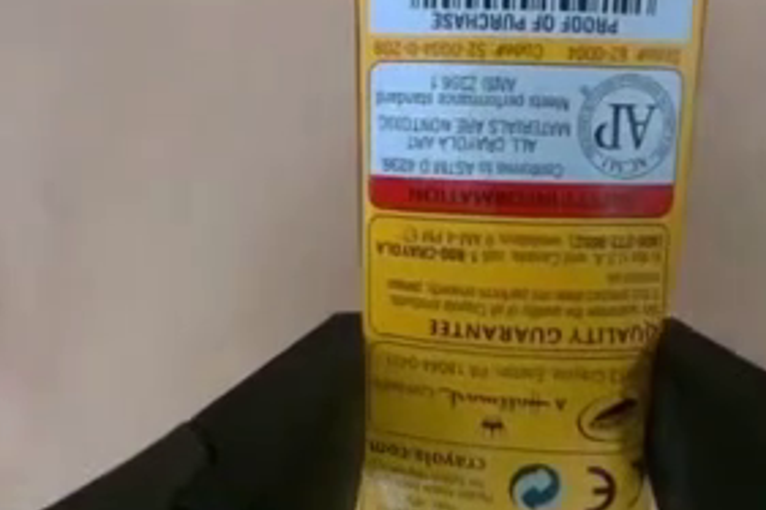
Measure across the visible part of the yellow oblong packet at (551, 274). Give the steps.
Actual size ~ 3.3 cm
Edges: (363, 274), (671, 274)
Size in pixels = 671 - 363 = 308 px
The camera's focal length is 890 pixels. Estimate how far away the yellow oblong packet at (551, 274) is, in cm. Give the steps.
Distance from the camera = focal length * actual size / size in pixels = 890 * 3.3 / 308 = 9.5 cm
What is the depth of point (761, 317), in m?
0.130
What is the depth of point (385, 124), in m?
0.092
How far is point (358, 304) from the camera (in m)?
0.135
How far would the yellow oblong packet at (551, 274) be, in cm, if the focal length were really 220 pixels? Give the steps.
Distance from the camera = focal length * actual size / size in pixels = 220 * 3.3 / 308 = 2.4 cm
